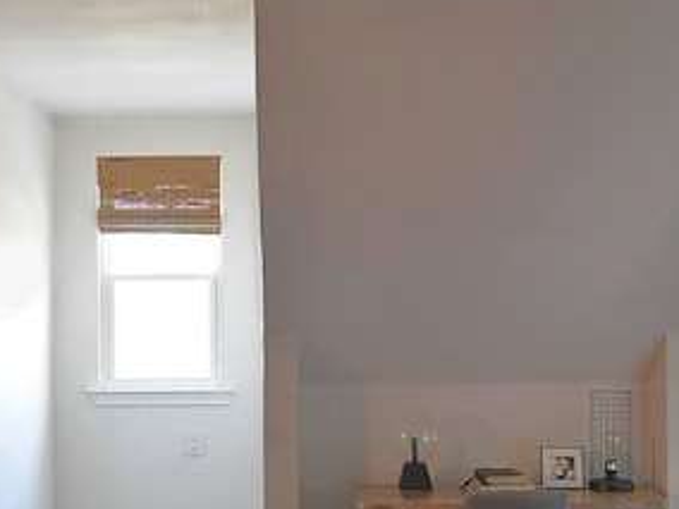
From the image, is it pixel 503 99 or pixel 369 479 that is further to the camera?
pixel 369 479

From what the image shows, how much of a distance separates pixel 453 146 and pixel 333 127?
41cm

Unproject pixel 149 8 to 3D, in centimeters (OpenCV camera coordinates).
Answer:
(-65, -85, 416)

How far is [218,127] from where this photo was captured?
6.46 m

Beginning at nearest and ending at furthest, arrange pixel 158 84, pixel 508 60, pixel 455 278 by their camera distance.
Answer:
pixel 508 60, pixel 455 278, pixel 158 84

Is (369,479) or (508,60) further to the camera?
(369,479)

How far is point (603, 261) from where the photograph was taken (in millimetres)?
4538

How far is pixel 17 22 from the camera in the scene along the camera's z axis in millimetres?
4296

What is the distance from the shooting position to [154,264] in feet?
21.2

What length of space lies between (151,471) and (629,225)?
3.02 metres

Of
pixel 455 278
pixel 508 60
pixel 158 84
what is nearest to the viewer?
pixel 508 60

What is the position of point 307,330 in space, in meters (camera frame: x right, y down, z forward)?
(-0.12, 0.29, 4.65)

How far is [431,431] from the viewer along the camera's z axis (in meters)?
4.92

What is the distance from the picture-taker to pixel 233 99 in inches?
236

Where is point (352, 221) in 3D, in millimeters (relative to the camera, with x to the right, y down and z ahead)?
(43, -116, 4280)

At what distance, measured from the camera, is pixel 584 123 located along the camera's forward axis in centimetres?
405

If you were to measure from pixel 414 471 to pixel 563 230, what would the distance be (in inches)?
42.8

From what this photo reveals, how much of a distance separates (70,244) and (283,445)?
2325mm

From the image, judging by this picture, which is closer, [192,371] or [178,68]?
[178,68]

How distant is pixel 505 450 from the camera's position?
4.96 m

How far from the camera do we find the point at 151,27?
4451mm

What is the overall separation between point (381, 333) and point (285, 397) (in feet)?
1.50

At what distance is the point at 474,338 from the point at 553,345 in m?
0.31
